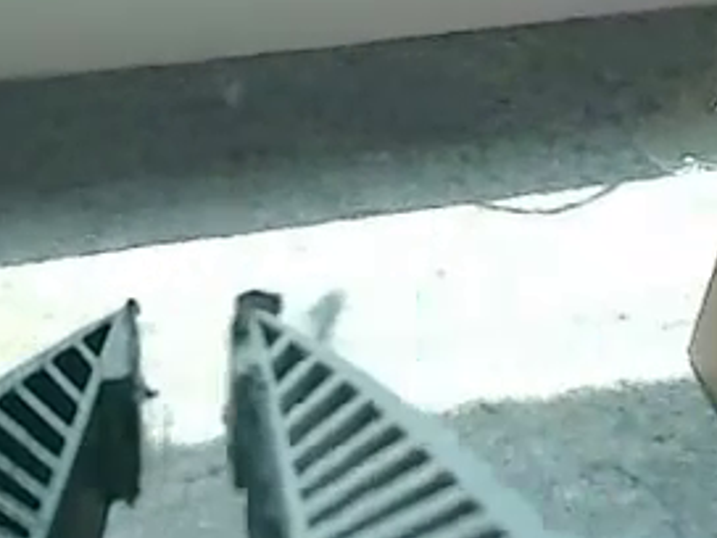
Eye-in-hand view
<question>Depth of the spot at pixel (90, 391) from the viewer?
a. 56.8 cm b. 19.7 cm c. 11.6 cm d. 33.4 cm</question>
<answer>c.</answer>
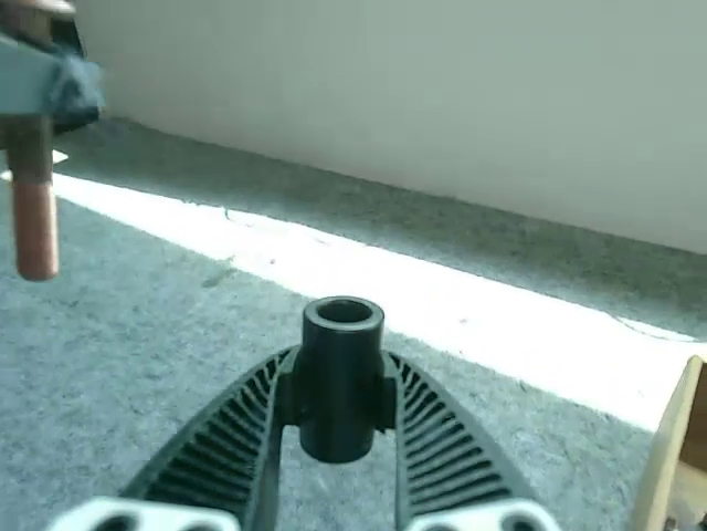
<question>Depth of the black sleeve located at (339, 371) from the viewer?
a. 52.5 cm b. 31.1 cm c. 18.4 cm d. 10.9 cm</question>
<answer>d.</answer>
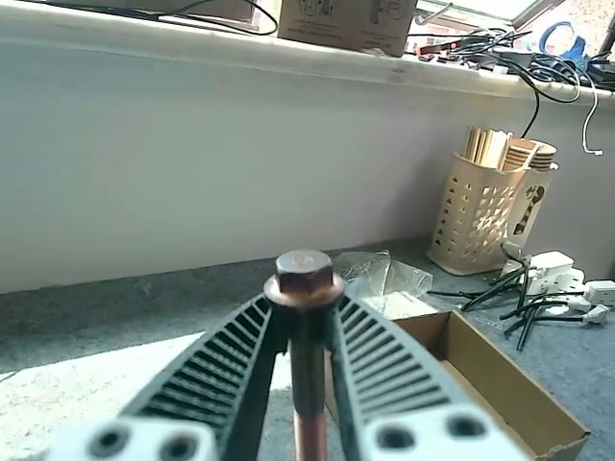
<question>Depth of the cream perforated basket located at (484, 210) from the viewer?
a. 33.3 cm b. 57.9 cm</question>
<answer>b.</answer>
